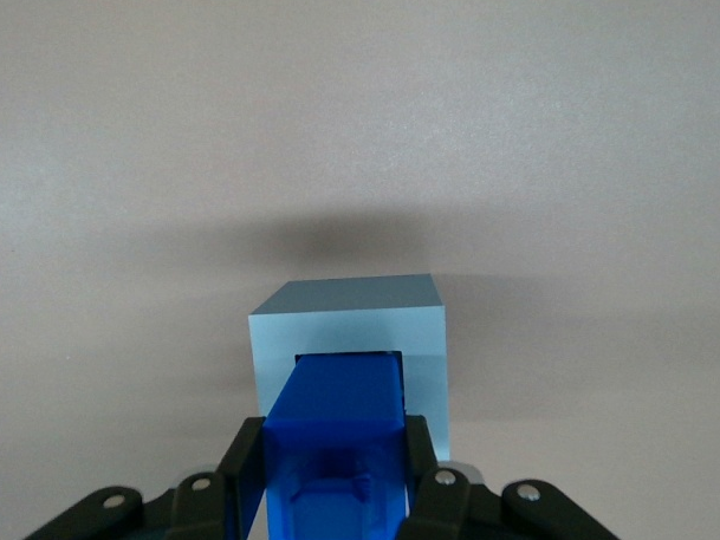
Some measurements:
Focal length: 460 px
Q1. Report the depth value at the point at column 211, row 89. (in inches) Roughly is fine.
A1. Close to 11 inches.

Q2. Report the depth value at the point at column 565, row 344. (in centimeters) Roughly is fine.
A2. Looks like 28 centimeters.

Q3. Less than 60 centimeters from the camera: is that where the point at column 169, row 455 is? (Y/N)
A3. Y.

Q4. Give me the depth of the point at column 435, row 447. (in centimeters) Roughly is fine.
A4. Roughly 22 centimeters from the viewpoint.

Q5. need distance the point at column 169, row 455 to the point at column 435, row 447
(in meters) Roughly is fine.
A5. They're about 0.20 meters apart.

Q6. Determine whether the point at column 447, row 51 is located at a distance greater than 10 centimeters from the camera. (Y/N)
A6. Y.

